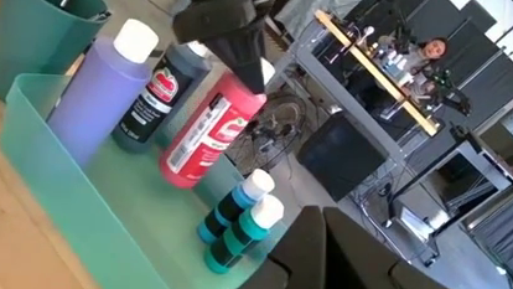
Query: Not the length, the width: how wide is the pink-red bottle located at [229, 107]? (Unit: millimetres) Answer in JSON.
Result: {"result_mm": 46}
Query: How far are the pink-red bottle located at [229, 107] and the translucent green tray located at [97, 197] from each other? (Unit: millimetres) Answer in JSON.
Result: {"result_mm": 146}
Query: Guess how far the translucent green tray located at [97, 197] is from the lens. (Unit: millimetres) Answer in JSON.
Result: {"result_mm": 300}
